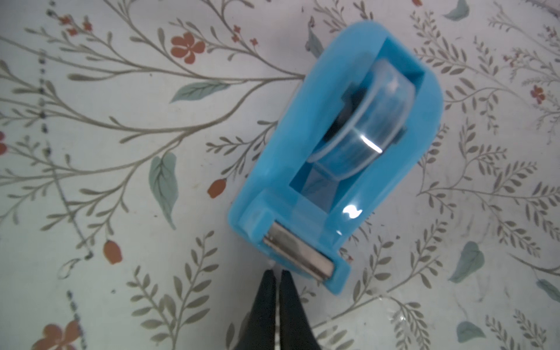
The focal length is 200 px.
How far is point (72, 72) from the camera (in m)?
0.088
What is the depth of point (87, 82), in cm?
8.9
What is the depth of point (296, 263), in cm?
6.3
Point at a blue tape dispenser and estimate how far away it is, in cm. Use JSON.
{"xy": [354, 134], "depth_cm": 6.0}
